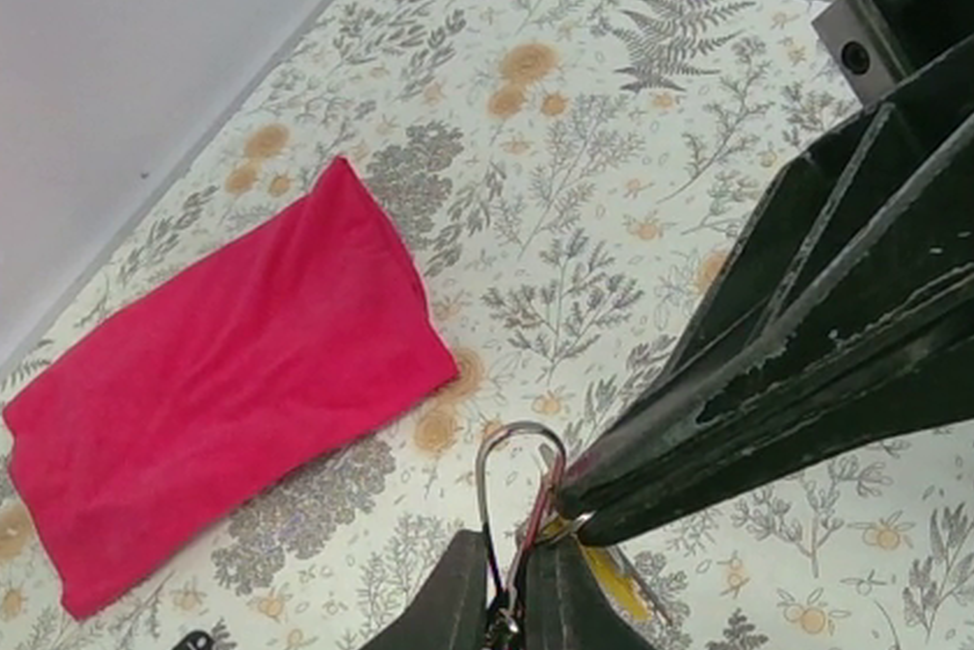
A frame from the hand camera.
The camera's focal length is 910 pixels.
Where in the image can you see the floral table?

(x=708, y=128)

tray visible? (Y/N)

N

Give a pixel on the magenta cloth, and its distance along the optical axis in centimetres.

(x=219, y=372), 59.9 cm

